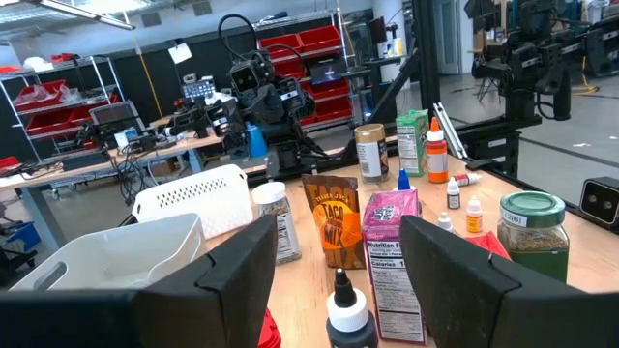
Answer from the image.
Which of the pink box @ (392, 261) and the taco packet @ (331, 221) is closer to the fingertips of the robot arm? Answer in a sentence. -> Among the pink box @ (392, 261) and the taco packet @ (331, 221), the end effector's fingertips are closer to the pink box.
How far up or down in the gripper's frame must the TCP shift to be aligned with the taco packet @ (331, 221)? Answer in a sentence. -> For the arm to point straight at the taco packet @ (331, 221), its up/down shift in the tool frame is 129 mm down.
